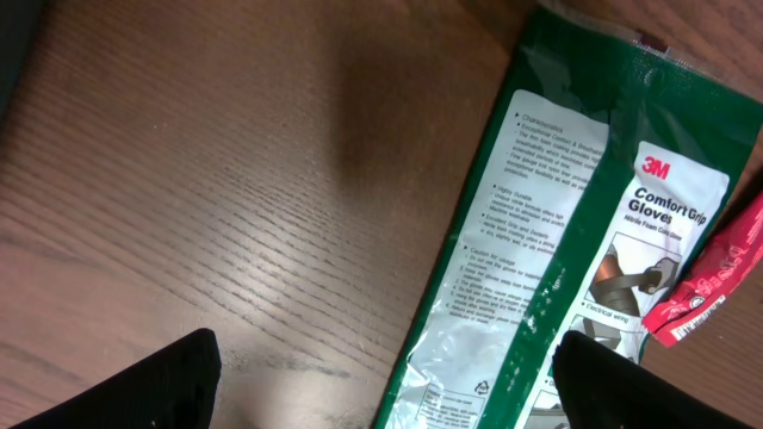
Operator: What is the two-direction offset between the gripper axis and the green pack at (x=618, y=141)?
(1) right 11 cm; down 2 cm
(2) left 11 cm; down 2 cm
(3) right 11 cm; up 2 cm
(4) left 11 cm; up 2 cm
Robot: 3
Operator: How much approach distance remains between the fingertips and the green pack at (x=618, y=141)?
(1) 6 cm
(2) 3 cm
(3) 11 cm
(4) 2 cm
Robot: 3
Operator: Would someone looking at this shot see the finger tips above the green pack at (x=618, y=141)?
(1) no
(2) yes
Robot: 1
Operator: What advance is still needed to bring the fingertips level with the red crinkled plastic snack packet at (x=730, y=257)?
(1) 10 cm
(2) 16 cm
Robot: 1
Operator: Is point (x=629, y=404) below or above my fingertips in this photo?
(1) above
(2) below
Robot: 2
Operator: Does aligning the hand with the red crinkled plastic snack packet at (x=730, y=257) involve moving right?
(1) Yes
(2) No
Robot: 1
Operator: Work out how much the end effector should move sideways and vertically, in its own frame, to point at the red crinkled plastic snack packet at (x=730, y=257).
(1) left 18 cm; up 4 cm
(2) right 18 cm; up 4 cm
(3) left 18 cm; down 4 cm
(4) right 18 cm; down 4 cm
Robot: 4
